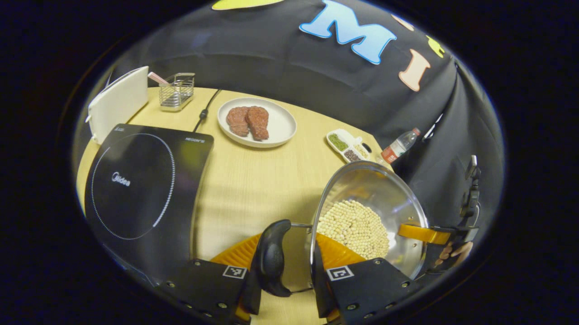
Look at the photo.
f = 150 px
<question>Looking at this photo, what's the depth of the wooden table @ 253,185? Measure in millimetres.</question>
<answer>260 millimetres</answer>
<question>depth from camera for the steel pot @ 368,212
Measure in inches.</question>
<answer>9.0 inches</answer>
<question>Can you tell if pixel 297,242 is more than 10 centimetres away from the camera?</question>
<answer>yes</answer>
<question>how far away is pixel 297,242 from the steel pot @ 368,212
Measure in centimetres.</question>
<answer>14.4 centimetres</answer>
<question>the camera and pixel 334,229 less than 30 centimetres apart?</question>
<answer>yes</answer>
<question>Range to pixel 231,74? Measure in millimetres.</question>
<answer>419 millimetres</answer>
